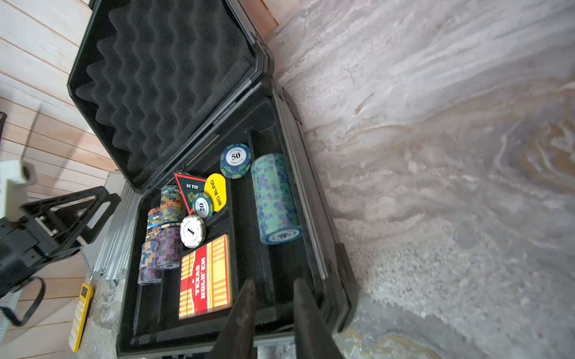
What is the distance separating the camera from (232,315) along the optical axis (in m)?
0.072

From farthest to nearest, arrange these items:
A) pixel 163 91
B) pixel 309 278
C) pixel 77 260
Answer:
pixel 77 260, pixel 163 91, pixel 309 278

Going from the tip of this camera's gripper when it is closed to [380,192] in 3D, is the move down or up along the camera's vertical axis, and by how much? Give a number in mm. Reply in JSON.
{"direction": "up", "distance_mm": 39}

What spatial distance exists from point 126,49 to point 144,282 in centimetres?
33.5

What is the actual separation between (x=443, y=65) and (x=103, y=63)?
46.3 cm

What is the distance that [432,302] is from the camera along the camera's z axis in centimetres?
12.3

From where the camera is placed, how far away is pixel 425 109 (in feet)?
0.507

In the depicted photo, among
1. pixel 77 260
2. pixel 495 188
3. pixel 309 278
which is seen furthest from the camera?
pixel 77 260

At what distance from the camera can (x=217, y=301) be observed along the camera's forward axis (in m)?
0.199

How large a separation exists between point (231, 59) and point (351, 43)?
144 mm

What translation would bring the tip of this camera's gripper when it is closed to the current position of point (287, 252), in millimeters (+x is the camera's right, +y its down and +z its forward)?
(10, 13, 87)

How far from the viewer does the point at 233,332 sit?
6.5 centimetres

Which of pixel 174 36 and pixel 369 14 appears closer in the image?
pixel 369 14

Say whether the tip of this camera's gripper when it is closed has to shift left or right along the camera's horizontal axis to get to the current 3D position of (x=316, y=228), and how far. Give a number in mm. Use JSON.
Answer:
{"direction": "right", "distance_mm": 26}

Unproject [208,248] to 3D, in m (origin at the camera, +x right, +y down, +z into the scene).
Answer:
(-0.077, 0.077, 0.231)

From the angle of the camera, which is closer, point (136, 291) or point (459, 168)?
point (459, 168)

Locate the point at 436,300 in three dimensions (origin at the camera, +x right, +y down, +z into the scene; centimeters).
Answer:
(9.8, 7.0, 12.2)

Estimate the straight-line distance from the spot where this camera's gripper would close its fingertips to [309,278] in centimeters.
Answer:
8.1

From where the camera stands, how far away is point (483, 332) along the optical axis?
4.23 inches

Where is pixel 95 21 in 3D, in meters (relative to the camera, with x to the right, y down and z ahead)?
(-0.273, -0.221, 0.303)

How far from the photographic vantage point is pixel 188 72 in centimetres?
29.5

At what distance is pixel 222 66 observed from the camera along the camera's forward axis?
26.5 cm

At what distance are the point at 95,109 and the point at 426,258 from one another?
0.515 metres

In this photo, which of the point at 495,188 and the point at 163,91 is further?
the point at 163,91

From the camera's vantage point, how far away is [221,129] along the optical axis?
26.0 cm

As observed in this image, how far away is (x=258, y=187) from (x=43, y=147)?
2.221 feet

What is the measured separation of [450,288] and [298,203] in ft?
0.339
